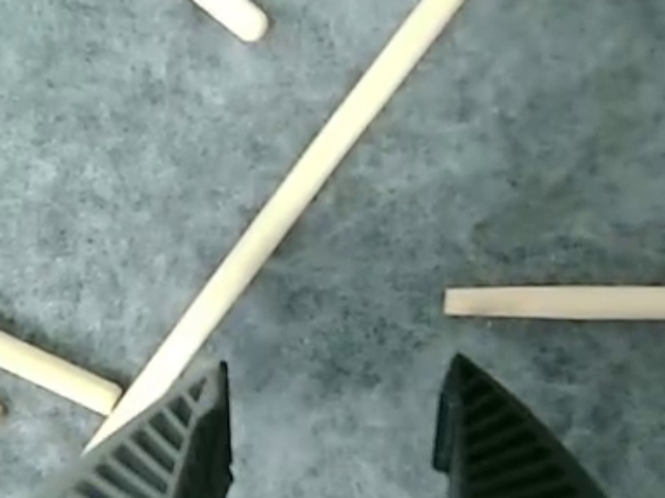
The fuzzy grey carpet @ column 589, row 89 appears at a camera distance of 13 centimetres.
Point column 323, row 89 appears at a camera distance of 14 centimetres.
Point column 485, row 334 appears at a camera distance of 14 centimetres.
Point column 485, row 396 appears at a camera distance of 11 centimetres.
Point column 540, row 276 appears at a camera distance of 14 centimetres.
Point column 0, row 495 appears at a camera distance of 14 centimetres.
